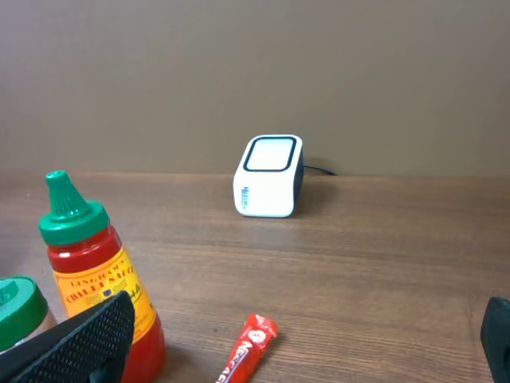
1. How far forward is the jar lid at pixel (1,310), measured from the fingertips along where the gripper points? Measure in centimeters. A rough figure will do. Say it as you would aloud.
Thirteen centimetres
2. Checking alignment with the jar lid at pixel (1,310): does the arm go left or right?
Left
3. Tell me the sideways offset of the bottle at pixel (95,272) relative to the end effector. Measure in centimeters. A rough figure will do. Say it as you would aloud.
Left by fourteen centimetres
